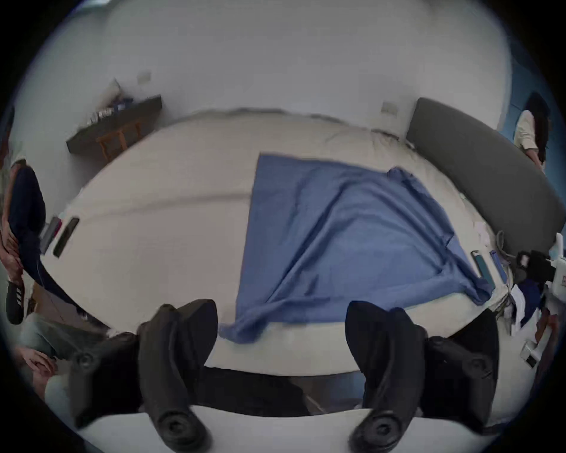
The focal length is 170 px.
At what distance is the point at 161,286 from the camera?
19.8 centimetres

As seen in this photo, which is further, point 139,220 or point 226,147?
point 226,147

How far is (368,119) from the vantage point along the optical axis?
1153 millimetres

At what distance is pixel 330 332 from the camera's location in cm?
19.0

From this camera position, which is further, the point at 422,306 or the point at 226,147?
the point at 226,147

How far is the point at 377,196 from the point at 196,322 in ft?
1.570

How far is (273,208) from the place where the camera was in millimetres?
336

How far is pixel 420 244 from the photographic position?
1.013ft

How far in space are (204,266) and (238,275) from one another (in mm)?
56

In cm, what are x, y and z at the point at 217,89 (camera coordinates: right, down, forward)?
(-52.4, -109.7, 99.9)

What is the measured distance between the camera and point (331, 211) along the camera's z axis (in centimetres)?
34.5

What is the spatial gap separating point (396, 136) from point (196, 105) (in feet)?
5.924

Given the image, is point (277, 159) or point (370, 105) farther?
point (370, 105)

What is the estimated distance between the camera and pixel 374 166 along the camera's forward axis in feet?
1.873

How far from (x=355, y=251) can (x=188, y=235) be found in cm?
29.8

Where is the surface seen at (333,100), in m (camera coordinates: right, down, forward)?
(0.405, -1.008, 1.072)

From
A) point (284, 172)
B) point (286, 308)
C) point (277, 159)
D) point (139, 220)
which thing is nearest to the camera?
point (286, 308)

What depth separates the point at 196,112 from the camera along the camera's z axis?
3.479 feet

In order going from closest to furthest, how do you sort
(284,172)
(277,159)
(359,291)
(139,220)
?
(359,291), (139,220), (284,172), (277,159)

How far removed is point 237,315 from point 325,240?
18.8cm

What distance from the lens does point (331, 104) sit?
1102 mm

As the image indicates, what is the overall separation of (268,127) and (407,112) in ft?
4.394

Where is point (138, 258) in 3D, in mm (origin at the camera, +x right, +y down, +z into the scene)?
(-249, 56, 219)
